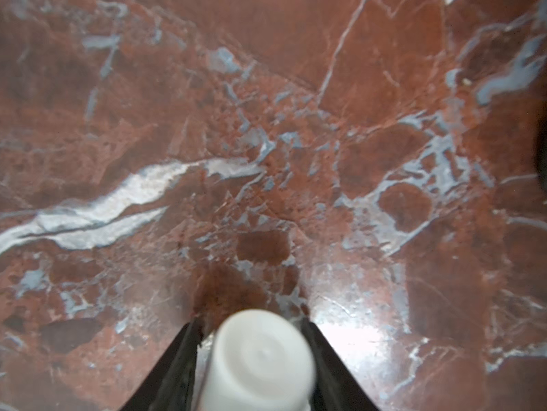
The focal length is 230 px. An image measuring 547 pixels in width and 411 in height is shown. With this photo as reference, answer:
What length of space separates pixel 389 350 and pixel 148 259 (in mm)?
107

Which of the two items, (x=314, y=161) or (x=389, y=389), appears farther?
(x=389, y=389)

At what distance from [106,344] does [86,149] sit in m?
0.08

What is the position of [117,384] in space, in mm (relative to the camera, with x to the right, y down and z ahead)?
(-70, 75, 97)

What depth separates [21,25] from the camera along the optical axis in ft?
0.22

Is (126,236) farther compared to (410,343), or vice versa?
(410,343)

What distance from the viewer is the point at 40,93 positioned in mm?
71

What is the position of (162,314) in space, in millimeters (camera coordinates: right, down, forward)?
(-46, 42, 92)

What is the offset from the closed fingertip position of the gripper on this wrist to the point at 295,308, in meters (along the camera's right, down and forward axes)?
(0.019, -0.011, 0.002)

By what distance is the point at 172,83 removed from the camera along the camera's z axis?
0.244ft

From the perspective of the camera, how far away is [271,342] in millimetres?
77

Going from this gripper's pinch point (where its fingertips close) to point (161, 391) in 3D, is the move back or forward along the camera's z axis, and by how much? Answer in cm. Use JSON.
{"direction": "back", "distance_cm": 3.4}

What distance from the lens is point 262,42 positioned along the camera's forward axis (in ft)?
0.24

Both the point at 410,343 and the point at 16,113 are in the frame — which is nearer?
the point at 16,113

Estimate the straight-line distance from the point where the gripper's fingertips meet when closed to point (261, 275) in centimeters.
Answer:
2.5

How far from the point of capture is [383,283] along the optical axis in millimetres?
97

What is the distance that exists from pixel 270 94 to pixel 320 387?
0.09m

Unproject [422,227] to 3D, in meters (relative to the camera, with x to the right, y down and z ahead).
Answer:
(0.055, 0.008, 0.093)

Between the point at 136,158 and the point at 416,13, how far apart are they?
4.02 inches

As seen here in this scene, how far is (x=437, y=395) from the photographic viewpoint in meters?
0.11

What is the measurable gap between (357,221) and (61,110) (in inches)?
4.42

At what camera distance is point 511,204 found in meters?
0.09

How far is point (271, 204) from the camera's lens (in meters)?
0.09

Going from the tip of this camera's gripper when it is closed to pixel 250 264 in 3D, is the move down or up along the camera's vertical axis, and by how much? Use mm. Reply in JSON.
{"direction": "up", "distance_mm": 29}

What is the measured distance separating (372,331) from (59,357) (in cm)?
13.5
